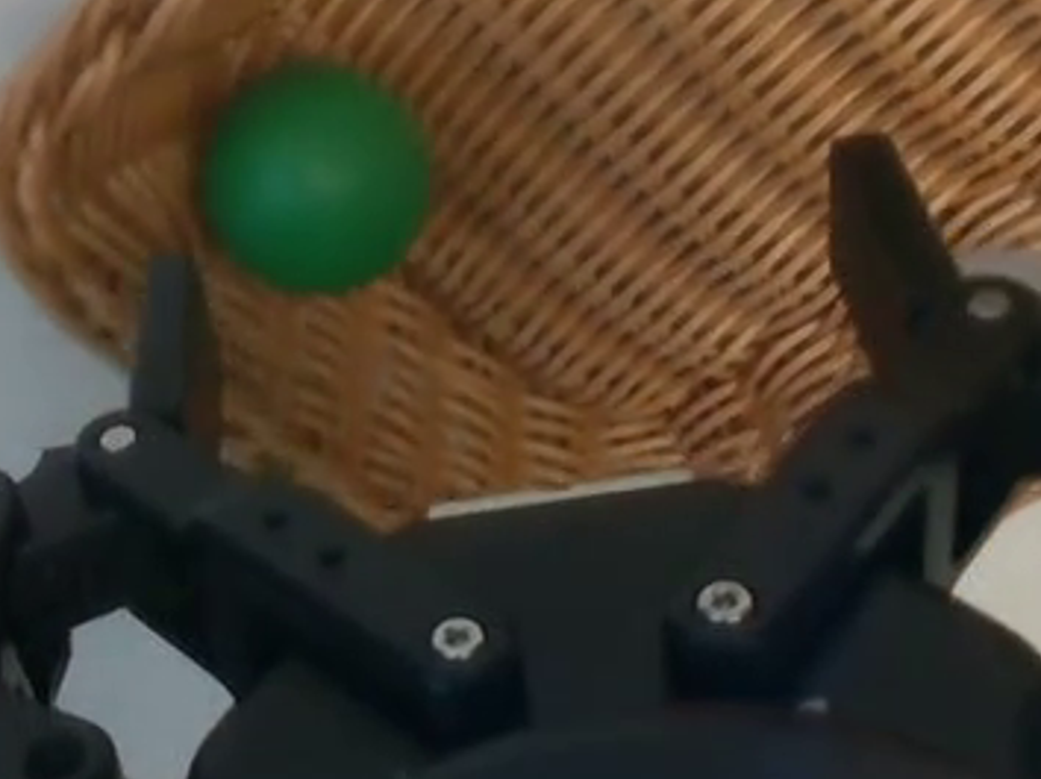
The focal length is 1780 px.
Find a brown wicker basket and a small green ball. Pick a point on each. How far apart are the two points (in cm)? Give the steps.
Brown wicker basket: at (701, 92), depth ≈ 35.1 cm
Small green ball: at (316, 177), depth ≈ 33.4 cm
Gap in the image plane ≈ 7.8 cm
Depth gap = 35.1 − 33.4 = 1.7 cm
Straight-line distance = √(gap in the image plane² + depth gap²) = √(7.8² + 1.7²) = 8.0 cm
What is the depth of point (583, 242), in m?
0.375
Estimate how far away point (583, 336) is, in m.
0.390
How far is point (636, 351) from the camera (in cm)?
39.2
